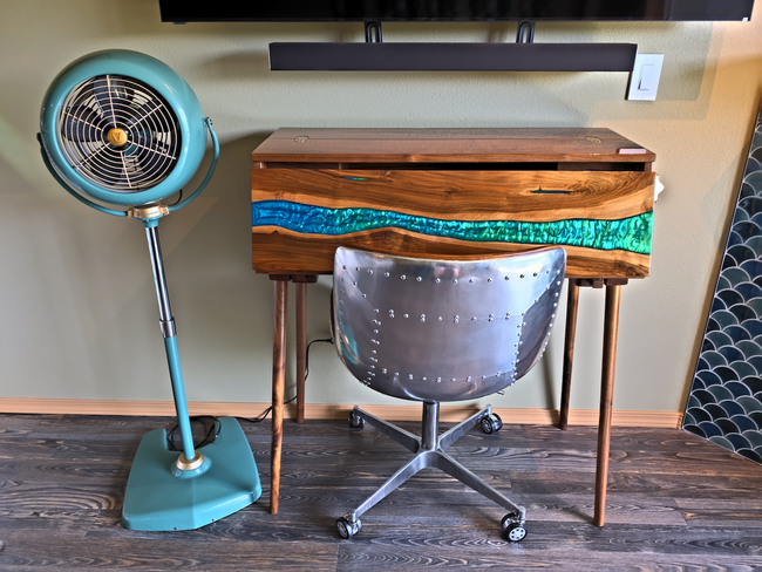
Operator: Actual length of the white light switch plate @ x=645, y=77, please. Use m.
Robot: Probably 0.120 meters.
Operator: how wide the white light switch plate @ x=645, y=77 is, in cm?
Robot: About 6.8 centimeters across.
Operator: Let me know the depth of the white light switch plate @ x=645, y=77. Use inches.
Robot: Roughly 84.6 inches from the viewpoint.
